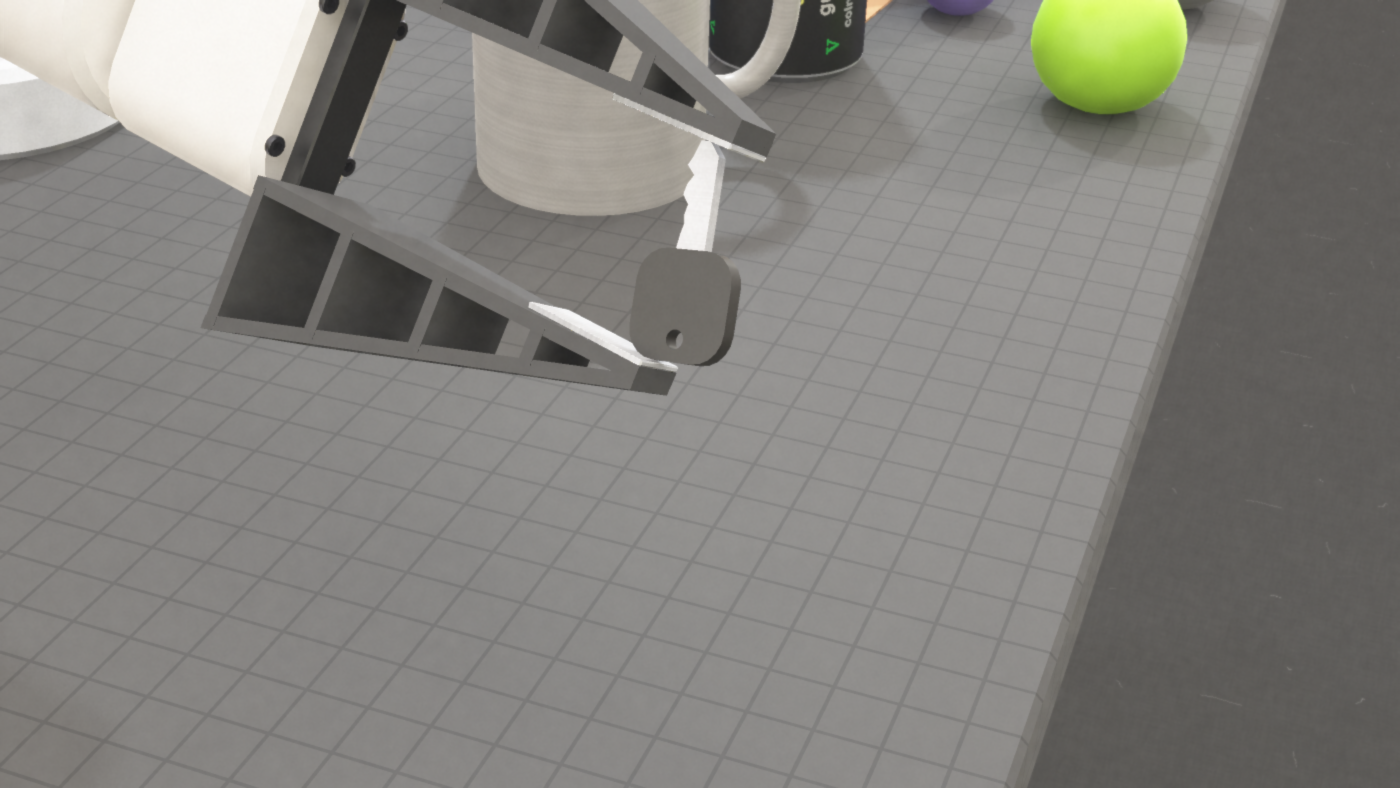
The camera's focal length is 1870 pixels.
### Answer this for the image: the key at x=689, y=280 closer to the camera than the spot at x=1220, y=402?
yes

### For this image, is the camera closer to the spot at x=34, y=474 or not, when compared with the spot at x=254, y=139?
no

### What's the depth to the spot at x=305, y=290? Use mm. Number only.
432

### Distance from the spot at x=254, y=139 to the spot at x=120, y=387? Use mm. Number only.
170

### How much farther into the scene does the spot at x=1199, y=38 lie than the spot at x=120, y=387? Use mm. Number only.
273

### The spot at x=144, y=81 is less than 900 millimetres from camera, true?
yes

